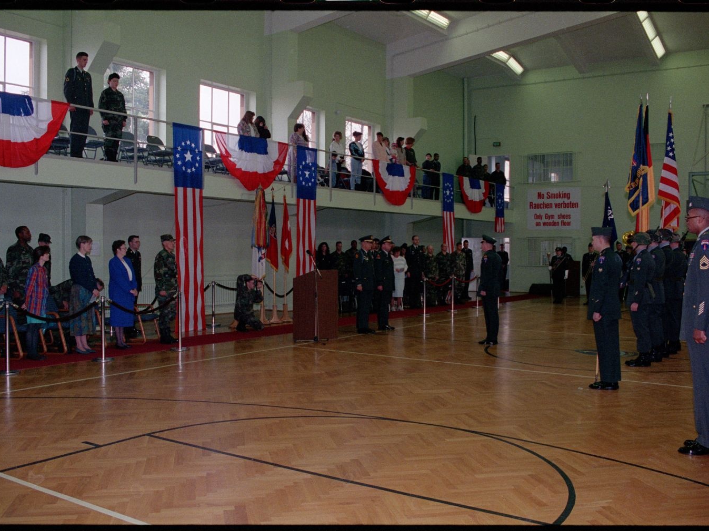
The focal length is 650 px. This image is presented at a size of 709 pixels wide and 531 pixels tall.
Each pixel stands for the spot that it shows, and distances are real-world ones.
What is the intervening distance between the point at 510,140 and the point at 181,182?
674 inches

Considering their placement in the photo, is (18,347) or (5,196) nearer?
(18,347)

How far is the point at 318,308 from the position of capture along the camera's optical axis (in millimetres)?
11250

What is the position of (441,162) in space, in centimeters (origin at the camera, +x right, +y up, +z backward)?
(333, 395, -2489)

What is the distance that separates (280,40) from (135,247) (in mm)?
8127

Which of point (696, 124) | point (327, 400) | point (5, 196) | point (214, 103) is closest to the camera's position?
point (327, 400)

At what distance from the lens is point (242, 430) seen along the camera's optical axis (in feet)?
18.5

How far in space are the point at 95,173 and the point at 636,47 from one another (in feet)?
61.3

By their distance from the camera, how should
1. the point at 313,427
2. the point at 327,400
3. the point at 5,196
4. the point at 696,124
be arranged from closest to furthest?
the point at 313,427, the point at 327,400, the point at 5,196, the point at 696,124

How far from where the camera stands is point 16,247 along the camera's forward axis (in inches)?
389

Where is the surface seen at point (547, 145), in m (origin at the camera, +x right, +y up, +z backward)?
(7.45, 4.65, -25.11)

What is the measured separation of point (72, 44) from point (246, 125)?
12.2ft

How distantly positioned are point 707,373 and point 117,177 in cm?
951

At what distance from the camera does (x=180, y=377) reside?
8009mm

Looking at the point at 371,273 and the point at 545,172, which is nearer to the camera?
the point at 371,273

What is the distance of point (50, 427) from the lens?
5.67m

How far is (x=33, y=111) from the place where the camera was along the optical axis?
9744 millimetres

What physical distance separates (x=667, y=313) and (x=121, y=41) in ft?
39.0

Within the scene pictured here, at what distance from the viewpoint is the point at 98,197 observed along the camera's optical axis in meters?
12.7

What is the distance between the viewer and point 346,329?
1305 centimetres

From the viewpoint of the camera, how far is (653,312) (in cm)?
930

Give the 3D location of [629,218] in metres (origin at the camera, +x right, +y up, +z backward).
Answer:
(9.91, 1.70, -23.40)
